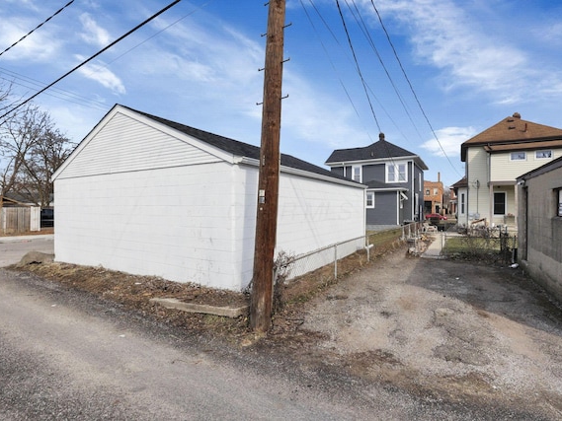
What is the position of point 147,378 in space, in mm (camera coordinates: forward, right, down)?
(3746, -1537, 1940)

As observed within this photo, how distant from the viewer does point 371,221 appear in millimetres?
25173

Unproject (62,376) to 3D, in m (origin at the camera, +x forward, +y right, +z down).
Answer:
(3.80, -2.54, 1.93)

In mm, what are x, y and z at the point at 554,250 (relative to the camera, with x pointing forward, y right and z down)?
(6906, 6038, 893)

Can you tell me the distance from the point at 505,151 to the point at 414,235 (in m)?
8.54

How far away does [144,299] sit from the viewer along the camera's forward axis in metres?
6.89

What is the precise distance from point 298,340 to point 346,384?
4.32ft

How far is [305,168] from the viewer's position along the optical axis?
1157 cm

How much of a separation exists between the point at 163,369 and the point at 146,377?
0.23 meters

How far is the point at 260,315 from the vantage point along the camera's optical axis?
504cm

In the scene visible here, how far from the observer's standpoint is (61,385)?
142 inches

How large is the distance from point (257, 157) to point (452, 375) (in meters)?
6.38

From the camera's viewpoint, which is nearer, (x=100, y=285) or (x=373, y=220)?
(x=100, y=285)

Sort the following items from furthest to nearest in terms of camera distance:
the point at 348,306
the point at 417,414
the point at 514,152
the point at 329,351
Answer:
the point at 514,152 → the point at 348,306 → the point at 329,351 → the point at 417,414

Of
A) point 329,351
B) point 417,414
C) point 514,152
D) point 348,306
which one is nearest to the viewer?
point 417,414

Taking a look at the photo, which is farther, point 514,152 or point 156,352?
point 514,152

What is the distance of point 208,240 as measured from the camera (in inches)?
292

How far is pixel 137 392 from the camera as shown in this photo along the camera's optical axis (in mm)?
3441

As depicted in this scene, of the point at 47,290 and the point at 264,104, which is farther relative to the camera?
the point at 47,290

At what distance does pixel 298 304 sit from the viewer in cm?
658

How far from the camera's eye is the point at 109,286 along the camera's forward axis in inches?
315

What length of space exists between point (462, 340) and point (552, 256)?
13.7 feet

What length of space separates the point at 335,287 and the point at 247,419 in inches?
211
